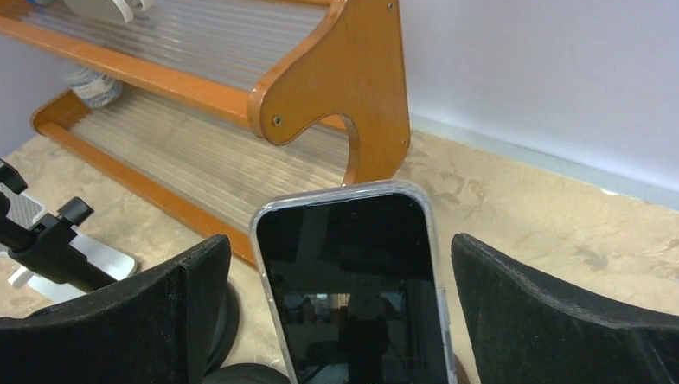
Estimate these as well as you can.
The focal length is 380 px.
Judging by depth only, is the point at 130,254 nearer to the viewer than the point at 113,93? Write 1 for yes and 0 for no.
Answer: 1
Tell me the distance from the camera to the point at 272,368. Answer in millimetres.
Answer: The point at 272,368 sits about 268 mm away.
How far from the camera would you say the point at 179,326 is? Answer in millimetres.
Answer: 102 mm, roughly.
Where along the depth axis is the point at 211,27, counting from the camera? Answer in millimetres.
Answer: About 320 mm.
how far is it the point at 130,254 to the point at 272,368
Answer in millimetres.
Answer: That's roughly 206 mm.
